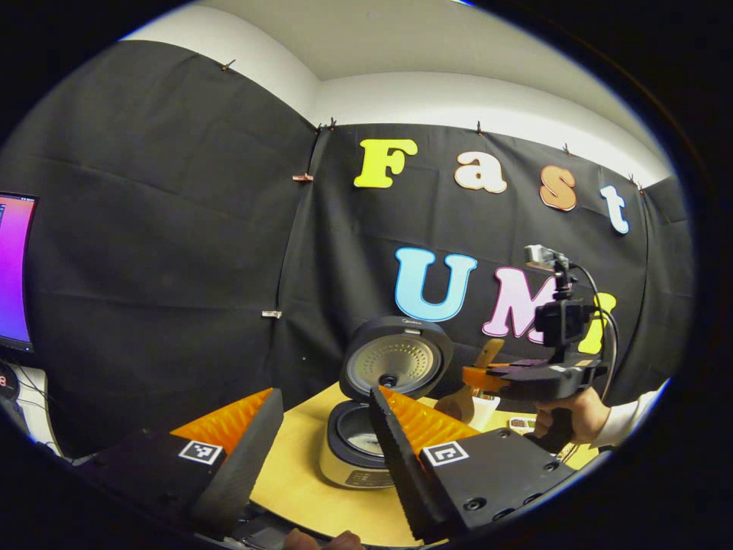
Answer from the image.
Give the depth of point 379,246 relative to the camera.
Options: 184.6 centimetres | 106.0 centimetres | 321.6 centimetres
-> 106.0 centimetres
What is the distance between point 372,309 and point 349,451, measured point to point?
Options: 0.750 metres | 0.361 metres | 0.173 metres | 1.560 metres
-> 0.750 metres
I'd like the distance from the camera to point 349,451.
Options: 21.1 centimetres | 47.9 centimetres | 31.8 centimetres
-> 31.8 centimetres
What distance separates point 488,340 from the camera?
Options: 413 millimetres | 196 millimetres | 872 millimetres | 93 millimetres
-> 872 millimetres
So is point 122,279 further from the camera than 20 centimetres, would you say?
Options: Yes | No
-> Yes
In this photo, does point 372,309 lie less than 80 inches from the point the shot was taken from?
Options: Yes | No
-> Yes
